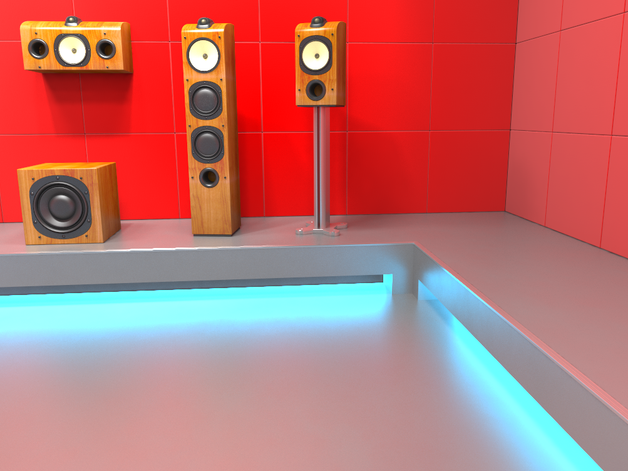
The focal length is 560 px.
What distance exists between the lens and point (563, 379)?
52.4 inches

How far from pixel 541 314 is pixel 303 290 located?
1.29 meters

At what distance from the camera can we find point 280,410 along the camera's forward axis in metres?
1.62

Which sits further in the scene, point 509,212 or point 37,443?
point 509,212

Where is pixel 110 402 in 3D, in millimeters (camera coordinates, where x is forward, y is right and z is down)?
(1678, -614, 503)

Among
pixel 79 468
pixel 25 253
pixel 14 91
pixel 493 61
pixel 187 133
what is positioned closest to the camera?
pixel 79 468

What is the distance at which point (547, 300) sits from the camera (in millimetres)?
1800

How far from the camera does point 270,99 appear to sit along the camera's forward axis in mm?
3196

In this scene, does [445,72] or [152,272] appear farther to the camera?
[445,72]

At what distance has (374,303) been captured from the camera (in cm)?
254

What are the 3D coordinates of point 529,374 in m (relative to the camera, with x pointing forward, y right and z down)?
(1.50, 0.58, 0.38)

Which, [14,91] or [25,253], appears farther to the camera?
[14,91]

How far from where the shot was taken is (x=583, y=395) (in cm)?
125

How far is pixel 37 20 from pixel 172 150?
3.20 feet

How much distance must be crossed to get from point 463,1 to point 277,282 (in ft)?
6.32

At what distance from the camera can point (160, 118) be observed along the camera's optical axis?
3162 mm

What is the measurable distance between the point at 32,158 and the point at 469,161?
8.37 feet

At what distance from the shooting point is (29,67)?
2829mm

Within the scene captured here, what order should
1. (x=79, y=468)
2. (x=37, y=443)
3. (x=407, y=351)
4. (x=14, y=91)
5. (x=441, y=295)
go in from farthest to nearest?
(x=14, y=91) → (x=441, y=295) → (x=407, y=351) → (x=37, y=443) → (x=79, y=468)

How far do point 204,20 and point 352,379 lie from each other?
1788 millimetres

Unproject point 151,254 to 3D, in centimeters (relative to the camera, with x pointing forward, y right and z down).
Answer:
(252, -74, 9)

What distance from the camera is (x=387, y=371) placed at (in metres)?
1.87

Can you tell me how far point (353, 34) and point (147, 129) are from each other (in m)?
1.29
